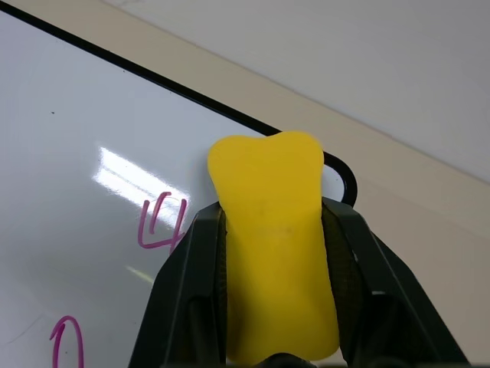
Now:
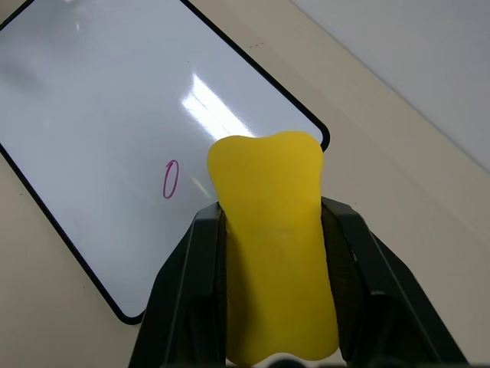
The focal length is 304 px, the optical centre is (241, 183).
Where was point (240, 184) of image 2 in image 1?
moved
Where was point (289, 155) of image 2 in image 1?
moved
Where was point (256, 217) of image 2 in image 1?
moved
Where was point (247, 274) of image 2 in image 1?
moved
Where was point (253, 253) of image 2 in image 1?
moved
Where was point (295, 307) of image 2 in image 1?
moved
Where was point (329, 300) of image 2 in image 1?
on the gripper
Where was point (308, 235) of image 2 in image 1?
moved
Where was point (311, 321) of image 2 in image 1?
moved
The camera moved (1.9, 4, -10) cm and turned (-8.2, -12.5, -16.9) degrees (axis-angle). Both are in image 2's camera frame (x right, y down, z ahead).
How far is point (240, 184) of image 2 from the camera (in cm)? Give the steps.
Match in image 1: it moved, so can't triangulate
Estimated depth ≈ 9.2 cm
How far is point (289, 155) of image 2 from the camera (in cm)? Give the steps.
Match in image 1: it moved, so can't triangulate
Estimated depth ≈ 9.3 cm
